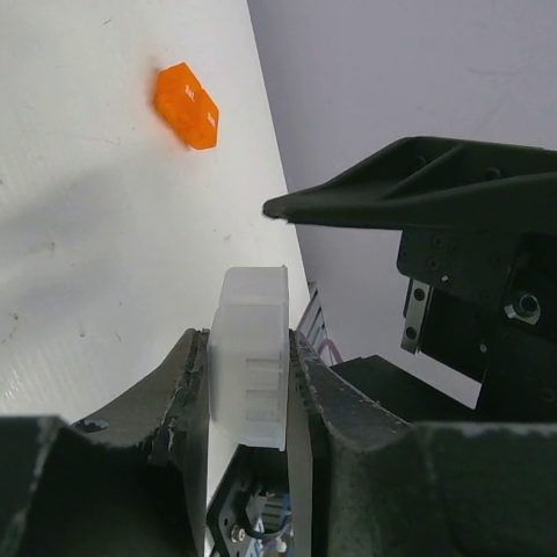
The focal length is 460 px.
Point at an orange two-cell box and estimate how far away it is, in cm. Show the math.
Pixel: (186, 107)
Edges: (161, 72), (213, 145)
Apparent size = √((213 - 161)² + (145 - 72)²) = 90 px
Actual size ≈ 6.4 cm
Distance = focal length · actual size / apparent size = 460 · 6.4 / 90 = 32.7 cm
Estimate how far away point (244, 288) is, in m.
0.15
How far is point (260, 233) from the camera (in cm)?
49.3
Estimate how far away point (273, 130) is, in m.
0.56
